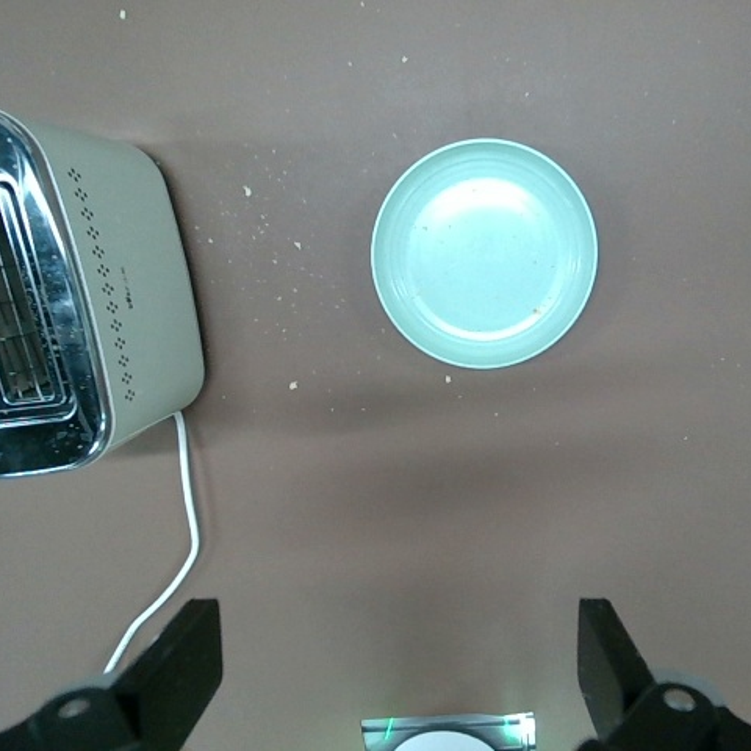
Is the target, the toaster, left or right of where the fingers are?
Left

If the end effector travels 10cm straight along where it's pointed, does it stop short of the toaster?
Yep

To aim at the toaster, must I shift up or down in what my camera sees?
Up

